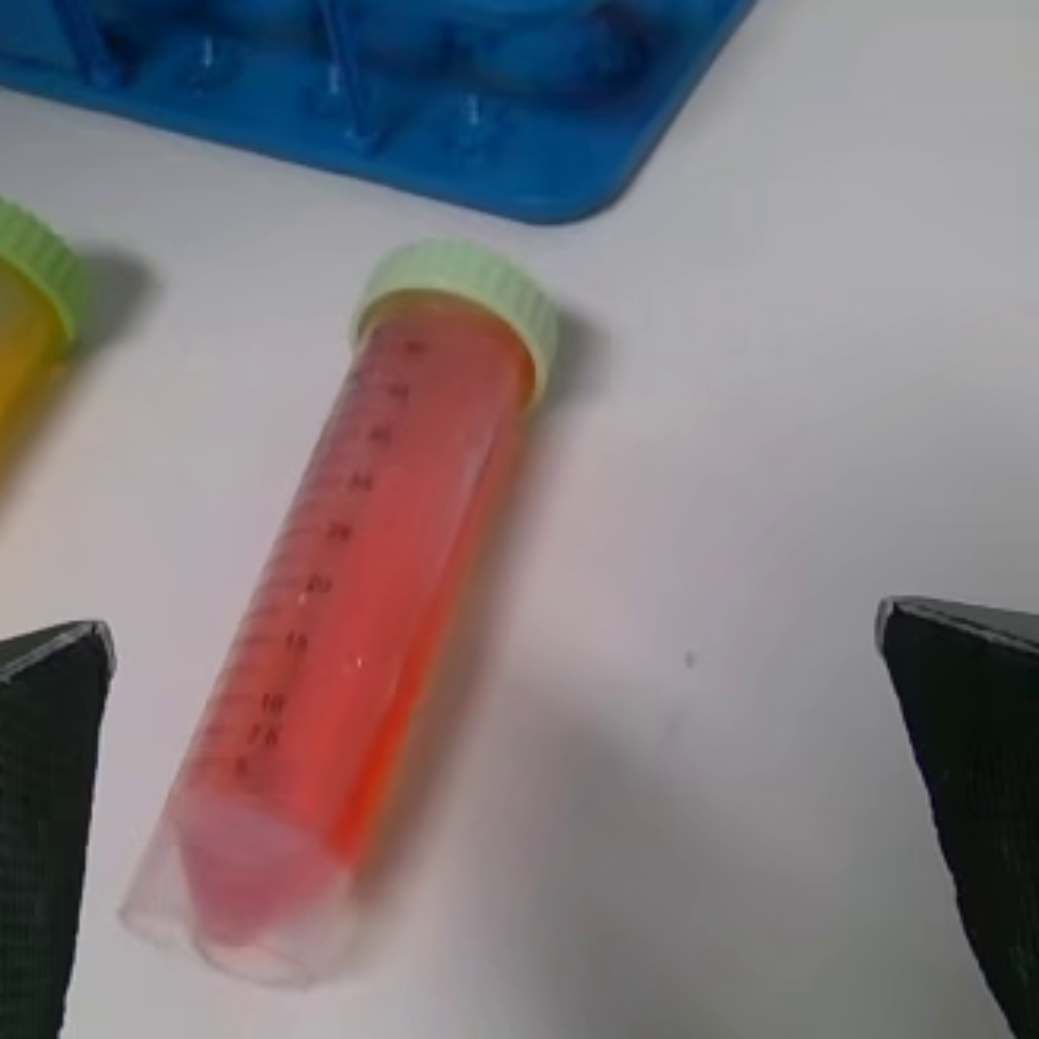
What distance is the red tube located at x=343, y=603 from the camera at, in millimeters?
180 mm

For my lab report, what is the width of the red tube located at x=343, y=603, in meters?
0.028 m

